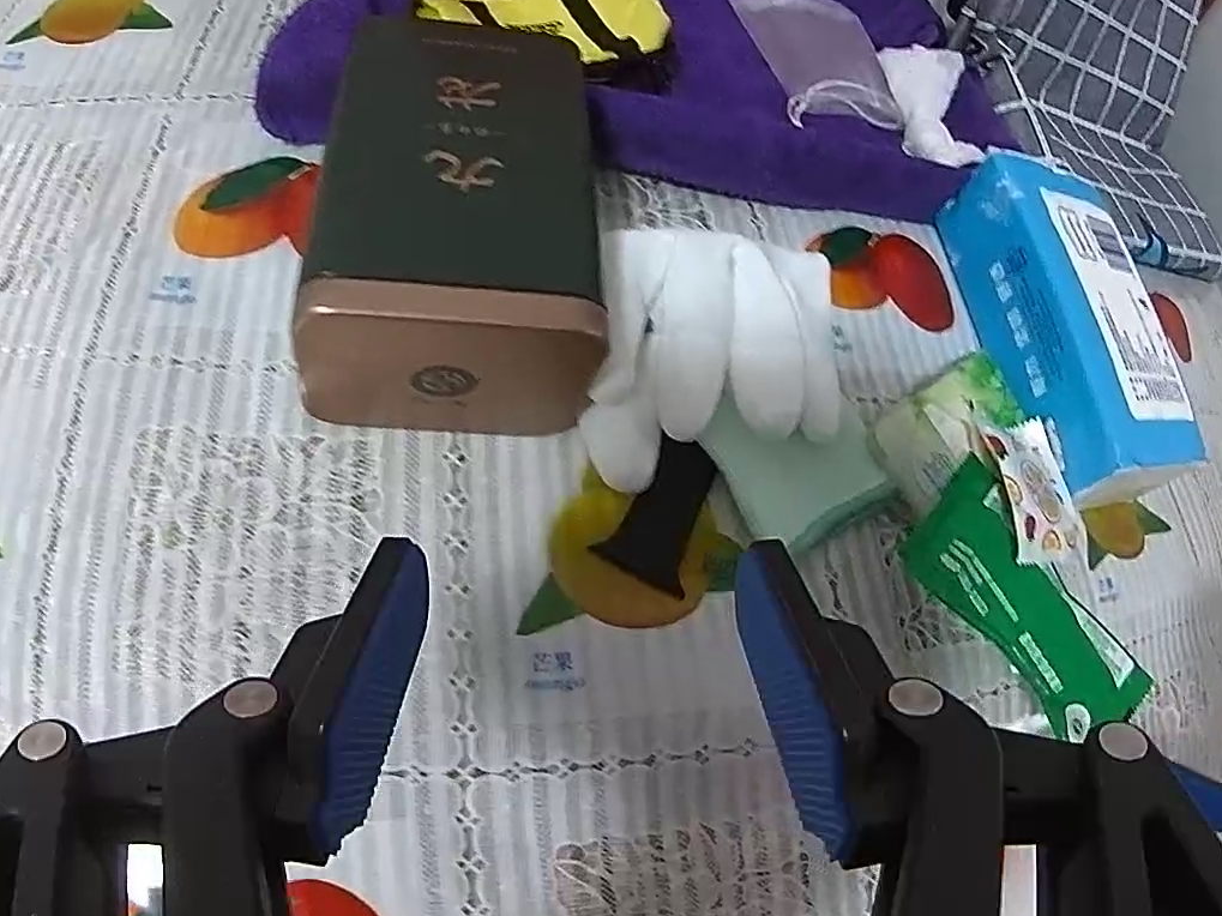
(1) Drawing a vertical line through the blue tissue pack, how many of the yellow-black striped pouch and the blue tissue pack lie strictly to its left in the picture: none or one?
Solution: One.
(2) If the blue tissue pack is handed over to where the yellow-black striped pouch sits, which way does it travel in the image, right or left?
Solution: Left.
